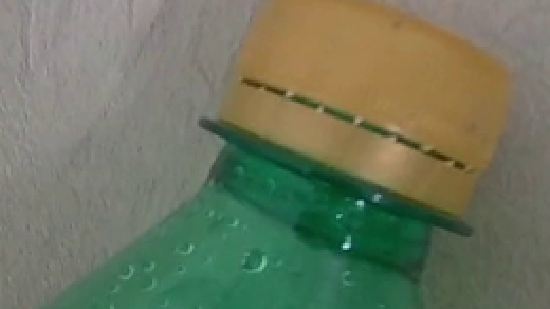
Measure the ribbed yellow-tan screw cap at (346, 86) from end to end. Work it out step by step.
Real size ≈ 2.8 cm
Opposite edges: (242, 44), (495, 147)
Apparent size = √((495 - 242)² + (147 - 44)²) = 273 px
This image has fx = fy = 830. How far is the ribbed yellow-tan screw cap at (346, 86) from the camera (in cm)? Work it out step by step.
Distance = focal length × real size / apparent size = 830 × 2.8 / 273 = 8.5 cm
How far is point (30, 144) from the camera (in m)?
0.124
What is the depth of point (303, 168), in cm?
8.3
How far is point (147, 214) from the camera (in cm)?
12.0
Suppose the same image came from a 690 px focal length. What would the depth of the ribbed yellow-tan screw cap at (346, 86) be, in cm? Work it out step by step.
Distance = focal length × real size / apparent size = 690 × 2.8 / 273 = 7.1 cm
